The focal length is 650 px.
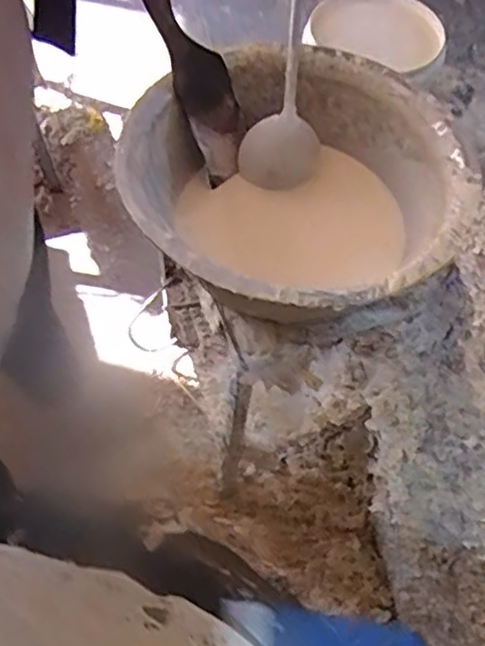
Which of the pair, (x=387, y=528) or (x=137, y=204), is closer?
(x=137, y=204)

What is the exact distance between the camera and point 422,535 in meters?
0.895

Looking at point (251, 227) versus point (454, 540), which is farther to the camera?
point (251, 227)

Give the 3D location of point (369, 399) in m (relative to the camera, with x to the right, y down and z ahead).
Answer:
(0.212, 0.128, 1.080)

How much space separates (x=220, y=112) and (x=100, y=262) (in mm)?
711

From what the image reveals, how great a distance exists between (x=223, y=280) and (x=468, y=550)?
433 millimetres

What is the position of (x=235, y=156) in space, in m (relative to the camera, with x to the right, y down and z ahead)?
(-0.009, -0.230, 0.908)

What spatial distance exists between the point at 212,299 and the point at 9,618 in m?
0.482

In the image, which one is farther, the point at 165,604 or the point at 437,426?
the point at 437,426

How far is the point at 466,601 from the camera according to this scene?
78.6cm

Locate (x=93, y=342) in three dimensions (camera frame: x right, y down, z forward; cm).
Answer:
(-32.6, 4.3, 142.3)

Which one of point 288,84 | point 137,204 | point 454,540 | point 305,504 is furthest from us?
point 305,504

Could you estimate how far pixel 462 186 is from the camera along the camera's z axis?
78.4 cm

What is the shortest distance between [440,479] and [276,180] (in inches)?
17.63

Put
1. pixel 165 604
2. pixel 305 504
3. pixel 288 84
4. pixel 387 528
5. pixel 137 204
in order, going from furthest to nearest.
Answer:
1. pixel 305 504
2. pixel 387 528
3. pixel 288 84
4. pixel 137 204
5. pixel 165 604

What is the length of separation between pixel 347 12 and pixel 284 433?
93.5 cm

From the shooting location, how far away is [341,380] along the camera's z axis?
43.59 inches

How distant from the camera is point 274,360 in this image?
0.803 metres

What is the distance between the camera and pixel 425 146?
86.0cm

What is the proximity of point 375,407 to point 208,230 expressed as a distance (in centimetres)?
41.3

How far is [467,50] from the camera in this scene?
191.1 cm

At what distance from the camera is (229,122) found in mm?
895

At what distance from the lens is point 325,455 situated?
4.069 feet
